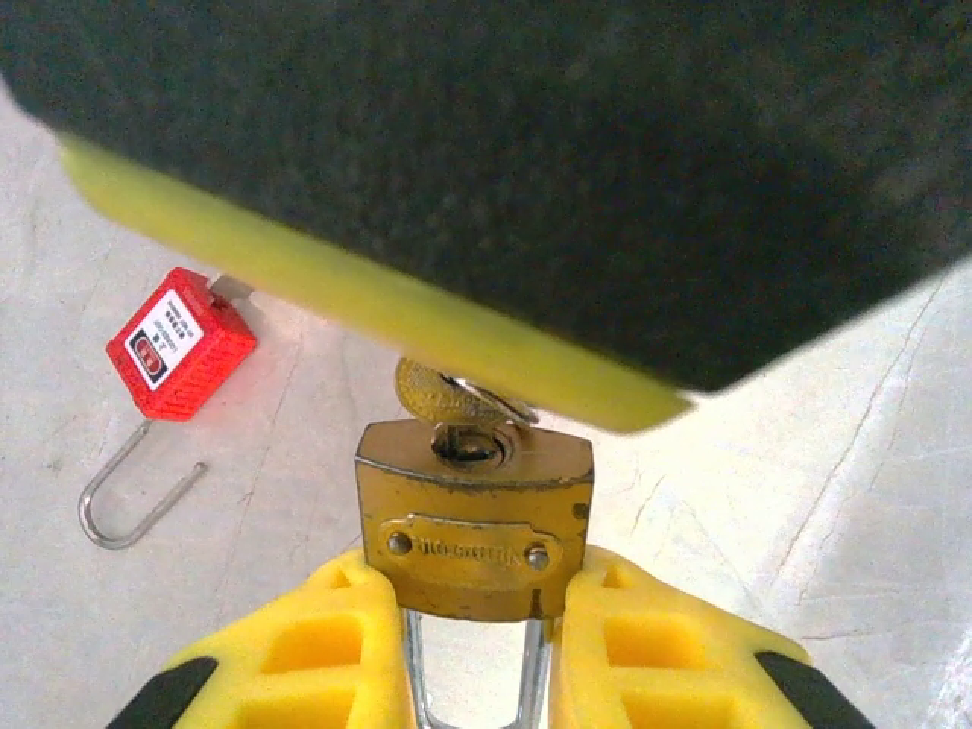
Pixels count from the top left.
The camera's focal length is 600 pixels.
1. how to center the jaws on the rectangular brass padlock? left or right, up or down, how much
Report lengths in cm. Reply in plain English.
0.2 centimeters to the left and 2.0 centimeters up, then it's aligned.
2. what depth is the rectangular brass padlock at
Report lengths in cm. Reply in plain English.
Depth: 7.5 centimeters.
